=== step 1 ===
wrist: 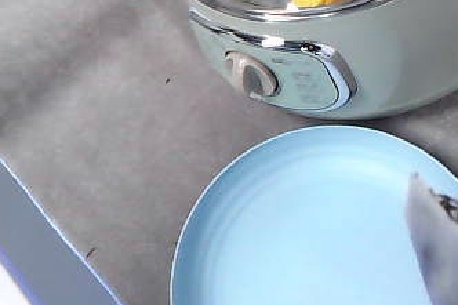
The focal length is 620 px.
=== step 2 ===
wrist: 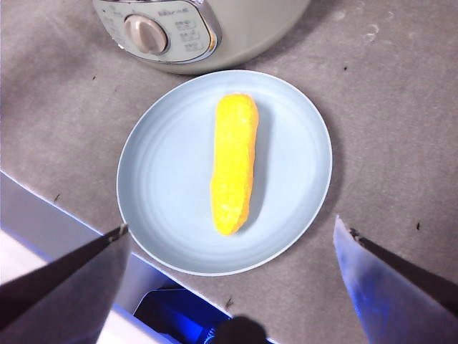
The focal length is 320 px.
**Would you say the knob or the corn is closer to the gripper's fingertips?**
The corn.

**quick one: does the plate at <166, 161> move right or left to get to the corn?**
Right.

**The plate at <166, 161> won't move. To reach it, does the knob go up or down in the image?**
Down.

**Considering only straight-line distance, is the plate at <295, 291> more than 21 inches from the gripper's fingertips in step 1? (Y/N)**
N.

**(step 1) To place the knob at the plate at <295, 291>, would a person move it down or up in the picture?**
Down.

